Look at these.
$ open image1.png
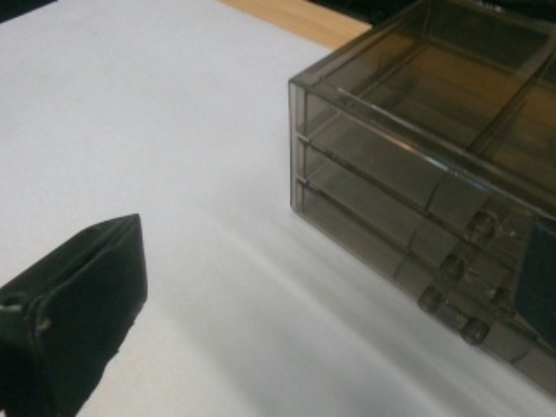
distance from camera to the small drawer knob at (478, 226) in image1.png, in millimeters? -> 153 mm
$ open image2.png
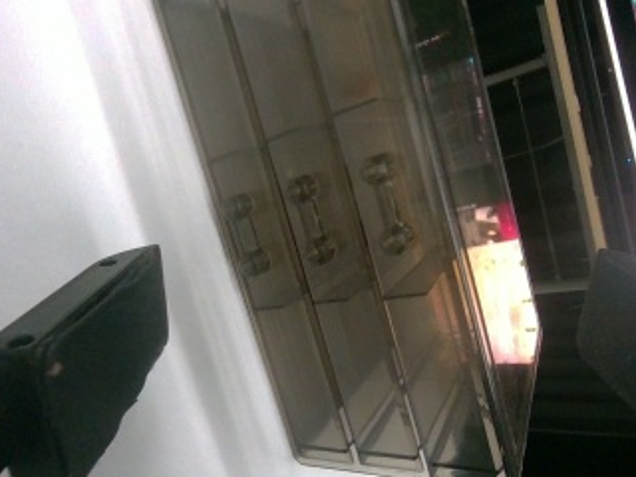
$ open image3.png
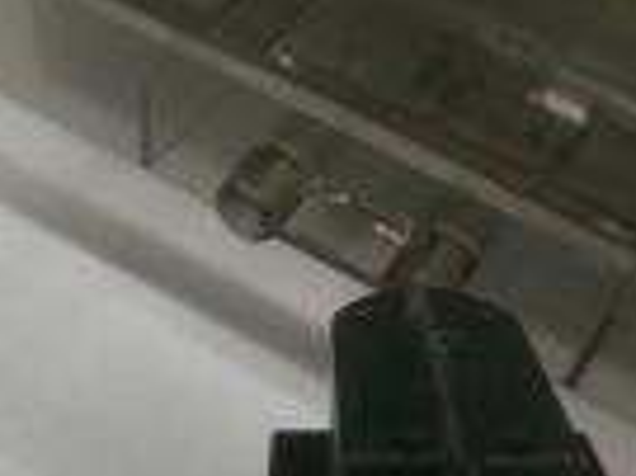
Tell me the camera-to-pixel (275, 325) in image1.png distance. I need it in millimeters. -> 214 mm
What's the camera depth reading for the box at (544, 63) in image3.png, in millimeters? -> 198 mm
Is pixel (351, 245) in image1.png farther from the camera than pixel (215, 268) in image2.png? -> Yep
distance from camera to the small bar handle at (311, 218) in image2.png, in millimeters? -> 175 mm
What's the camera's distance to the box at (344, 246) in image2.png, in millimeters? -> 172 mm
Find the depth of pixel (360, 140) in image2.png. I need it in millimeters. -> 158 mm
